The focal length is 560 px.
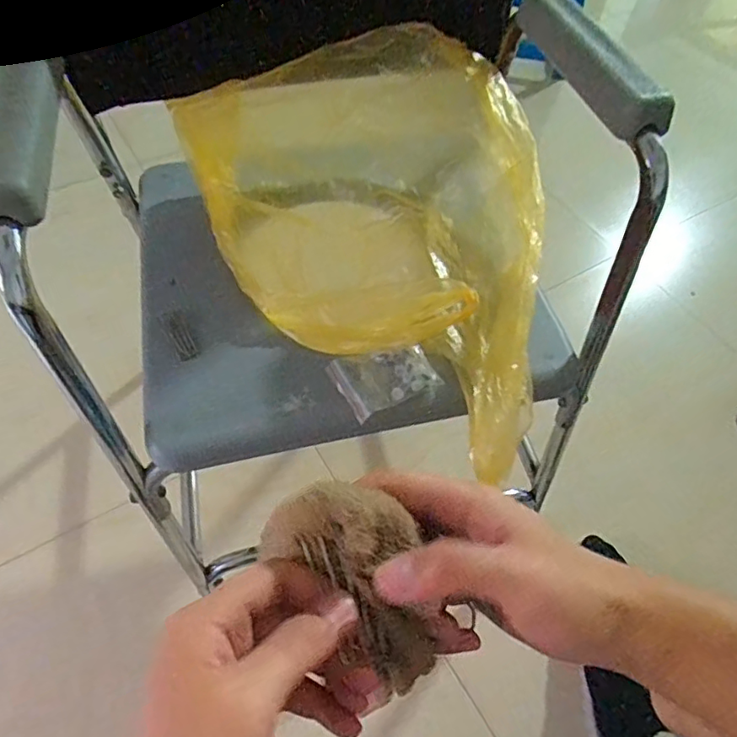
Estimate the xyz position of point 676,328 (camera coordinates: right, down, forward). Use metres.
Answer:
(0.569, -0.074, 1.033)

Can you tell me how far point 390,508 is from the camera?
0.256 meters

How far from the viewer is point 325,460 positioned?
0.915m

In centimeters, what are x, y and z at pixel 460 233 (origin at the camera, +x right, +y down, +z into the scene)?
(10.5, -15.3, 63.4)

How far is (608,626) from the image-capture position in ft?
0.791

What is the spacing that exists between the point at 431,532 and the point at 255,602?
85 millimetres

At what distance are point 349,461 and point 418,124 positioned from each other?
0.522 metres

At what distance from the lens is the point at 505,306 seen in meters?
0.535

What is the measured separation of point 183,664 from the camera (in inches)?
8.51

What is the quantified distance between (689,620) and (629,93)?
15.62 inches

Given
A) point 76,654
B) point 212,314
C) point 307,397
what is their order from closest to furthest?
point 307,397 → point 212,314 → point 76,654

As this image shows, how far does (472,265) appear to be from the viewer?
0.603m

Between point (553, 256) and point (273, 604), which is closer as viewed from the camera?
point (273, 604)

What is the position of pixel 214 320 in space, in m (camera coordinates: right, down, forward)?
(-0.159, -0.050, 0.580)

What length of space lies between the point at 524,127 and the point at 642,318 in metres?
0.580

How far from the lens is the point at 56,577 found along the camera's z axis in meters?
0.785

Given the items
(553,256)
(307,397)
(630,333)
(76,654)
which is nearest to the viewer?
(307,397)

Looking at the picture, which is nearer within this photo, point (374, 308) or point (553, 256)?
point (374, 308)

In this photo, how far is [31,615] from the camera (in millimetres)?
762

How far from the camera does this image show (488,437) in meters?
0.470

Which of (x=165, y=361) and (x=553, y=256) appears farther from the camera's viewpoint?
(x=553, y=256)

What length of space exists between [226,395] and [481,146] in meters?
0.399

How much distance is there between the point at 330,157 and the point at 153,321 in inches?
11.36
